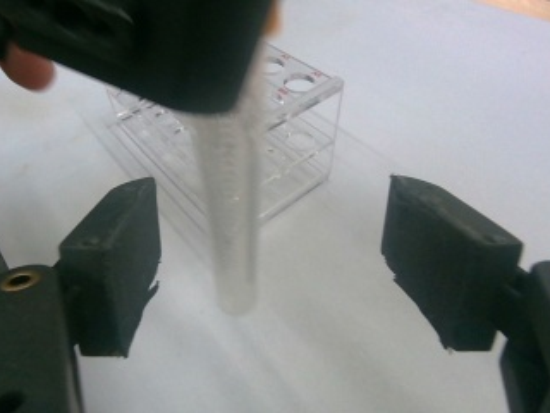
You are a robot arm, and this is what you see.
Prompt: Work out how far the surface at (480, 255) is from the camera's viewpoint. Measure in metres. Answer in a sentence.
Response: The surface at (480, 255) has a depth from the camera of 0.073 metres.

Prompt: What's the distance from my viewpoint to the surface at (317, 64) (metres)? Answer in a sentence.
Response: The camera sees the surface at (317, 64) at a depth of 0.339 metres.

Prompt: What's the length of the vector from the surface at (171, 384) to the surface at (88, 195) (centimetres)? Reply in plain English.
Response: Straight-line distance, the surface at (171, 384) to the surface at (88, 195): 13.9 centimetres.

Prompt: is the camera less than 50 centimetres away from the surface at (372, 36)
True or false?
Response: True

